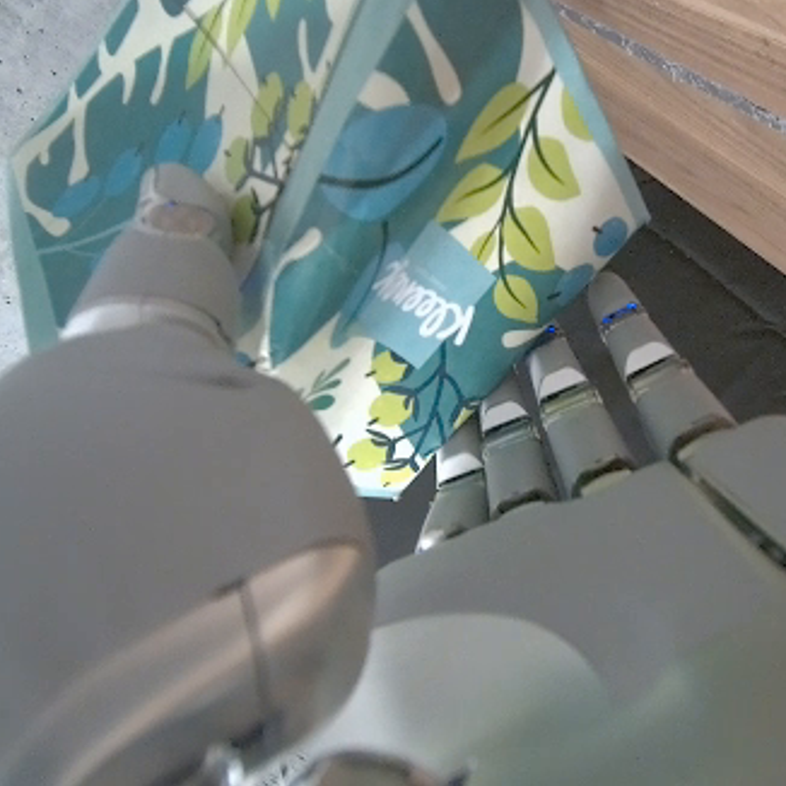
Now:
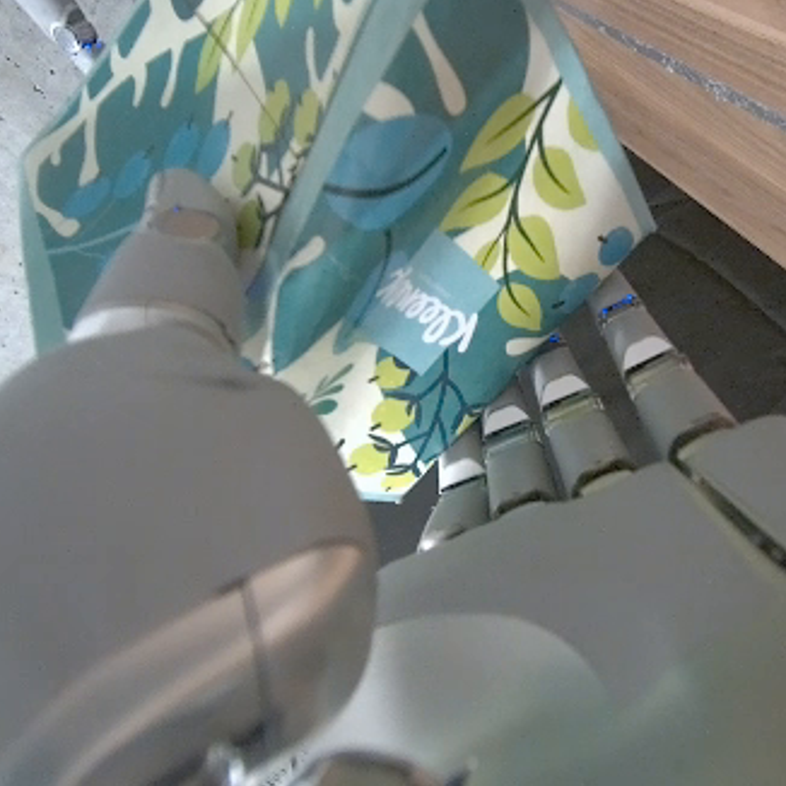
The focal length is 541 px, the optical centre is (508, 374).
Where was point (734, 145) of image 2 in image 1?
[692, 125]
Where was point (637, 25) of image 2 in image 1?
[596, 8]
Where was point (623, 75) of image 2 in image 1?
[584, 58]
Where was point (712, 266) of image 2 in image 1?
[676, 244]
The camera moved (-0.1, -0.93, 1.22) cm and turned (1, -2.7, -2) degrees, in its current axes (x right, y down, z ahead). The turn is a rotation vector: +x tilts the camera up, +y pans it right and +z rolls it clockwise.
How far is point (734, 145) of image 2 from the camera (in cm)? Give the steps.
Match in image 1: (692, 125)
Lens distortion: small, but non-square pixels can throw off triangulation
Depth ≈ 48.8 cm
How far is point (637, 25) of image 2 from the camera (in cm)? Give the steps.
Match in image 1: (596, 8)
Lens distortion: small, but non-square pixels can throw off triangulation
Depth ≈ 46.9 cm
